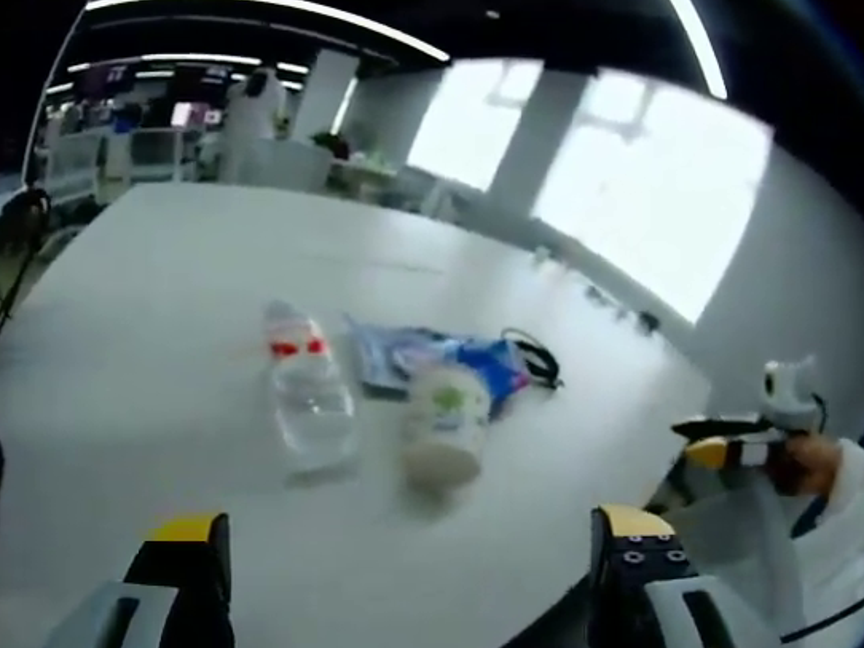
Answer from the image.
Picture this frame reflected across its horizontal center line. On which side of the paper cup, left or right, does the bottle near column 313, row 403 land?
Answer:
Left.
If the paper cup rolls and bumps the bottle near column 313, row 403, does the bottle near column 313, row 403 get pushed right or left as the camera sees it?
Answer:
Left.
